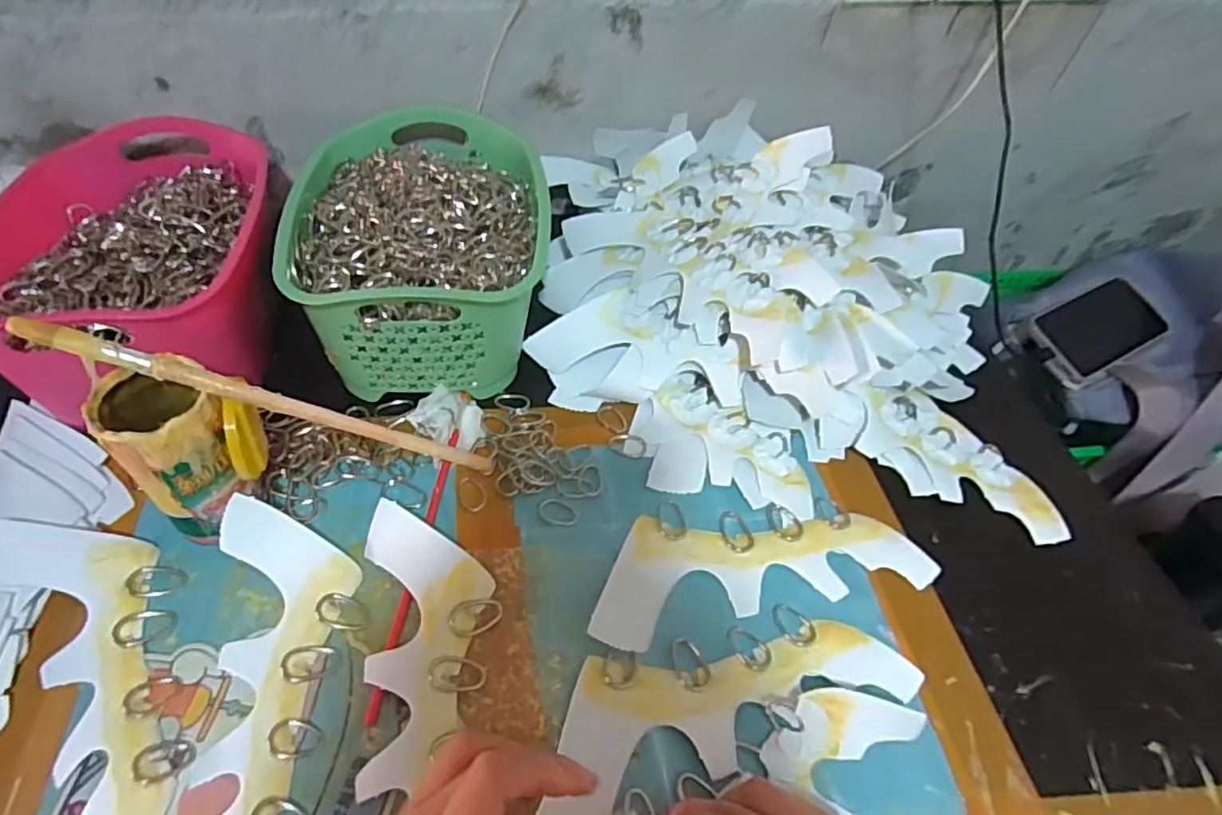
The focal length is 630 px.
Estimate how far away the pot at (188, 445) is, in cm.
40.2
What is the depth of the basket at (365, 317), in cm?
54.2
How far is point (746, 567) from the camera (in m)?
0.41
